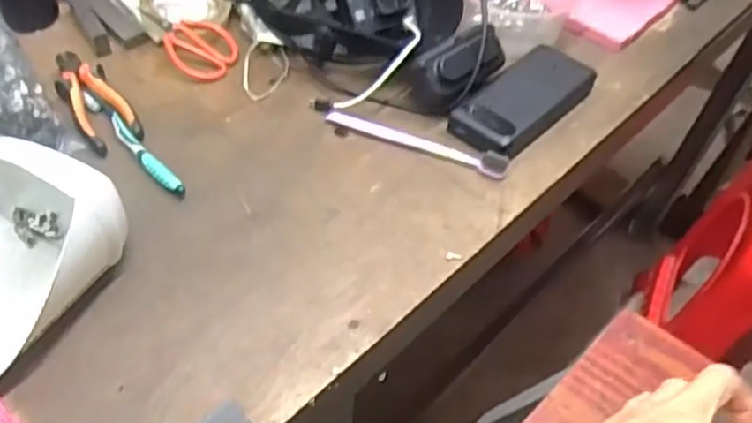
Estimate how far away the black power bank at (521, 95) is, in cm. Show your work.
Opposite edges: (468, 145), (576, 59)
True size parallel to the image plane ≈ 13.7 cm
Size in pixels = √((576 - 468)² + (145 - 59)²) = 138 px
Focal length ≈ 660 px
Distance from the camera = focal length × true size / size in pixels = 660 × 13.7 / 138 = 65.5 cm
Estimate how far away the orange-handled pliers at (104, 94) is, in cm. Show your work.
Opposite edges: (58, 53), (140, 141)
True size parallel to the image plane ≈ 12.0 cm
Size in pixels = √((140 - 58)² + (141 - 53)²) = 120 px
Distance from the camera = focal length × true size / size in pixels = 660 × 12.0 / 120 = 66.0 cm
